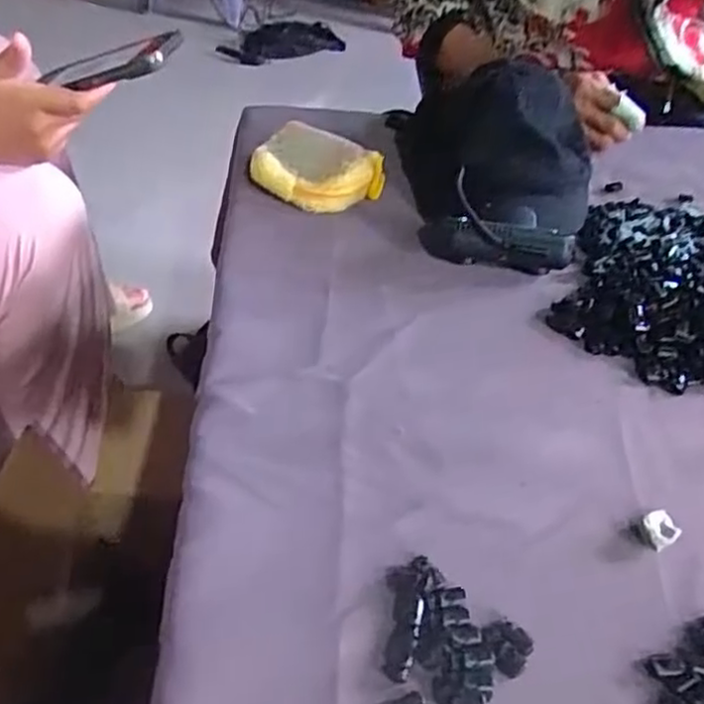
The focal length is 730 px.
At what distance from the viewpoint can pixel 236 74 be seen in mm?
2106

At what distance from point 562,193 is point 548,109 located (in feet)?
0.23

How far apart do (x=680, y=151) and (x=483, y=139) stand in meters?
0.28

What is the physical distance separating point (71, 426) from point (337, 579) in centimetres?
54.4

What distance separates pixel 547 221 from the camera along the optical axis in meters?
0.62

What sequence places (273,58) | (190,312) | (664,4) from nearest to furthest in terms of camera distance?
(664,4)
(190,312)
(273,58)

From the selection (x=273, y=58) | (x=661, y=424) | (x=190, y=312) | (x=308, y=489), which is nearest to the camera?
(x=308, y=489)

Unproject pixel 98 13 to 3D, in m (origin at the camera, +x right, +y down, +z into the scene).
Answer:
(-0.835, -1.117, 2.406)

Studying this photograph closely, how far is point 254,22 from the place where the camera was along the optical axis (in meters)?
2.26

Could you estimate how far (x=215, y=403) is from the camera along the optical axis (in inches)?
18.21

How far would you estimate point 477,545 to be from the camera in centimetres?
39.5

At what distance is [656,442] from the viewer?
0.46 m

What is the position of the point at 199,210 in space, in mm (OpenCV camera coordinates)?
(-330, -306, 1583)

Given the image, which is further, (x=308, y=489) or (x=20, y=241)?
(x=20, y=241)

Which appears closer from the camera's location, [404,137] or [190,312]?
[404,137]

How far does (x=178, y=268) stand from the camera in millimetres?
1502

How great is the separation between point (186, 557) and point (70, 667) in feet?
1.45

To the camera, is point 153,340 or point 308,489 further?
point 153,340

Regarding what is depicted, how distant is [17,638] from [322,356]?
1.350 ft

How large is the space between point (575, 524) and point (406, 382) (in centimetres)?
14.0

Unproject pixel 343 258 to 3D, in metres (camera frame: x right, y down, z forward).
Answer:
(-0.007, -0.076, 0.595)

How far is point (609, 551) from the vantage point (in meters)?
0.40

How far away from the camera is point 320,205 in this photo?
2.077 ft
